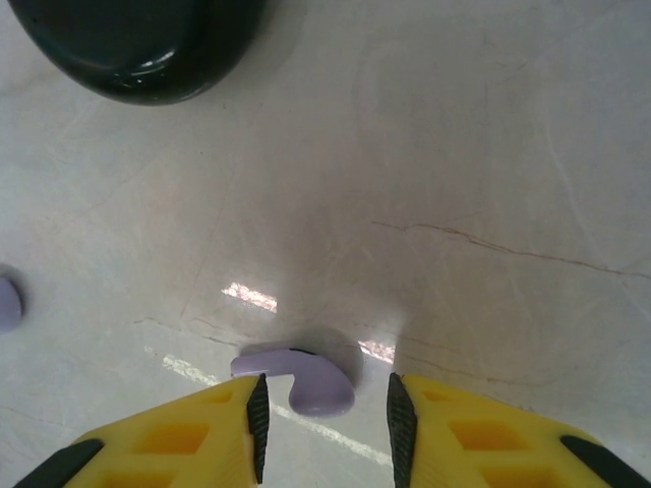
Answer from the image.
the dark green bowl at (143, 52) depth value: 0.07 meters
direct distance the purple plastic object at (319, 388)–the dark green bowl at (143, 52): 0.08 meters
